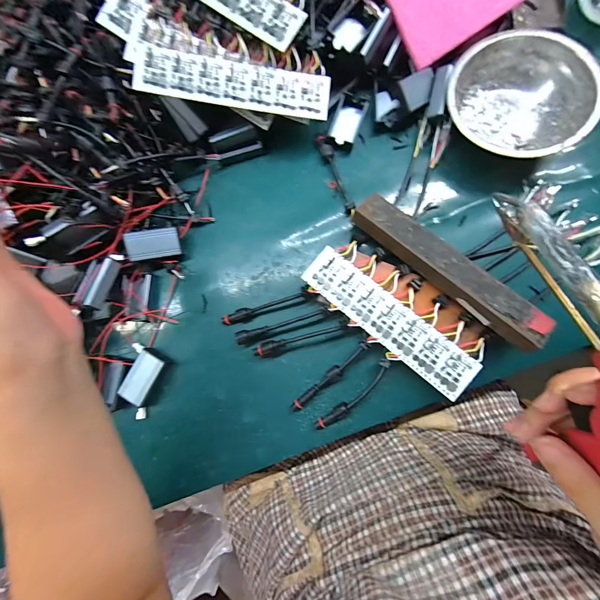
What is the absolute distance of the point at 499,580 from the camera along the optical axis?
0.192m

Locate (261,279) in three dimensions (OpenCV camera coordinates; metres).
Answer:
(-0.041, -0.021, 0.314)

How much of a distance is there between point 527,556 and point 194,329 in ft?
1.051

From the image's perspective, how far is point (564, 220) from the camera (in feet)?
0.934

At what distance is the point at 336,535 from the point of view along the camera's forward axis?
0.284m

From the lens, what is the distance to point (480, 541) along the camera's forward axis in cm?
21.1

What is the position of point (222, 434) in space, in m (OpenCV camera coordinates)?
(-0.078, 0.134, 0.298)

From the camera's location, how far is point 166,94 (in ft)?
0.899

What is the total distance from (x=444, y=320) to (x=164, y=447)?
301 mm

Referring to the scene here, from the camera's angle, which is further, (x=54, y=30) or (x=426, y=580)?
(x=54, y=30)

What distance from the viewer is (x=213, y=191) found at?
0.330 metres

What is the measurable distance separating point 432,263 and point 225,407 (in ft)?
0.792

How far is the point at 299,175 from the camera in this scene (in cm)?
32.4

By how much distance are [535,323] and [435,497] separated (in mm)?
177

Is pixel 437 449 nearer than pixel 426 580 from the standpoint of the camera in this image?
No

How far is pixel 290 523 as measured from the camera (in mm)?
299

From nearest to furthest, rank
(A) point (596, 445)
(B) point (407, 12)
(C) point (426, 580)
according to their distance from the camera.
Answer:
(A) point (596, 445) → (C) point (426, 580) → (B) point (407, 12)

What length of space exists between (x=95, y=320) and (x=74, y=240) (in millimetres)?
83

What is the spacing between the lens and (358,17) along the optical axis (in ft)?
0.970

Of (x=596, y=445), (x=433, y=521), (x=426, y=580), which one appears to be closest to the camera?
(x=596, y=445)

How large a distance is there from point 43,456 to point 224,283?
194 mm

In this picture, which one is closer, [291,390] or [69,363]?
[69,363]

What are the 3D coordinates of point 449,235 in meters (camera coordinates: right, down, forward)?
(0.149, -0.064, 0.297)
